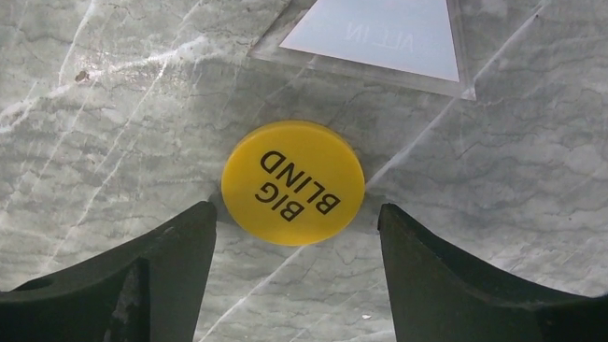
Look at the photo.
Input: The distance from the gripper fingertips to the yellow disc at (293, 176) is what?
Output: The gap is 0.6 in.
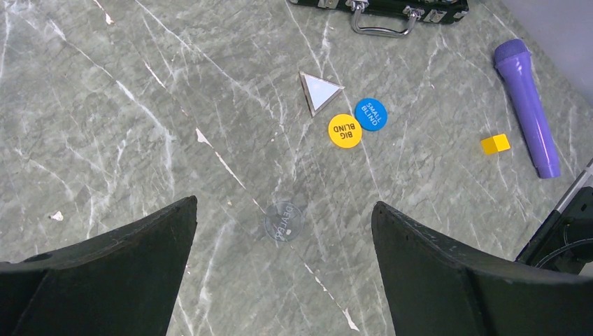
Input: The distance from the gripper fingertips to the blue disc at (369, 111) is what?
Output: The gap is 13.0 in.
